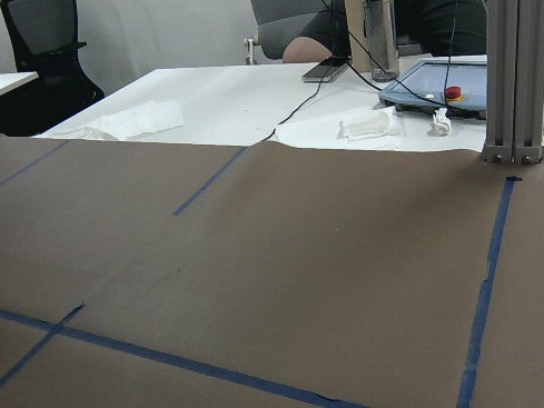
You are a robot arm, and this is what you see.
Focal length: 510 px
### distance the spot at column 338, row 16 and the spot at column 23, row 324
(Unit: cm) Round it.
about 115 centimetres

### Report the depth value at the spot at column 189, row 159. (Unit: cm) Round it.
about 83 centimetres

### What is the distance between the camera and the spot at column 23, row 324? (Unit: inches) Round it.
about 22 inches

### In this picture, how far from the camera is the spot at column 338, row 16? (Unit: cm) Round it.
about 141 centimetres

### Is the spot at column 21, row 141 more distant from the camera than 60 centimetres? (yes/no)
yes

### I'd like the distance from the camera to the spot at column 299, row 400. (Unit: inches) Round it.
about 16 inches

